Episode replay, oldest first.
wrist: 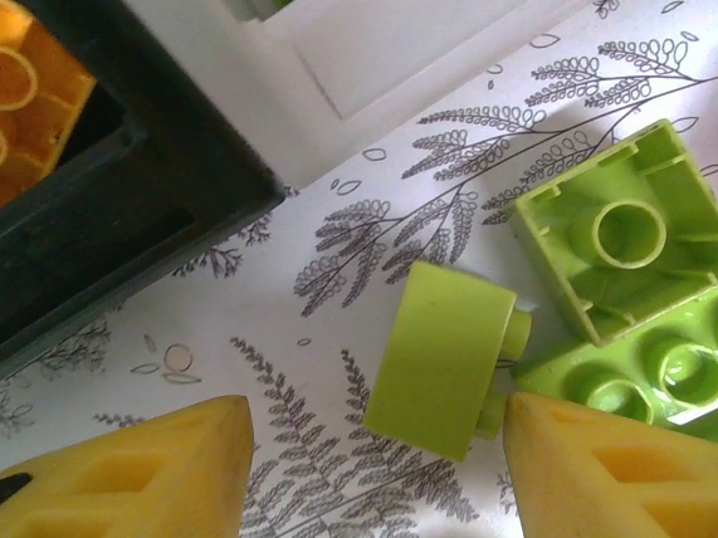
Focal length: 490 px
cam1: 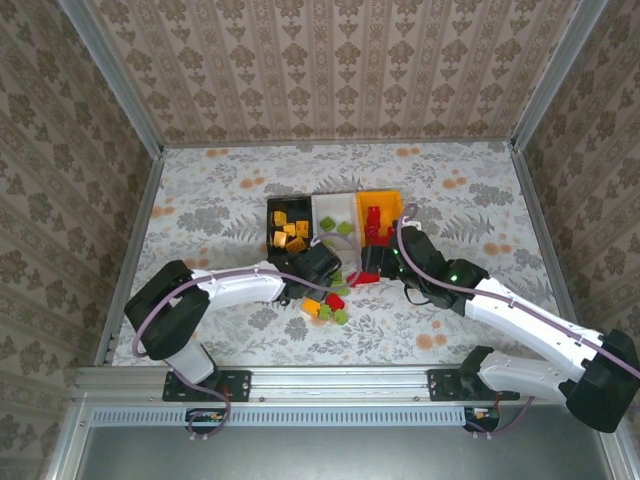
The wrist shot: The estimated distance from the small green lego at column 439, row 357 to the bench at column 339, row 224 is 2 inches.
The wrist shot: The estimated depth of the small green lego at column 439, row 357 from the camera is 3 inches.
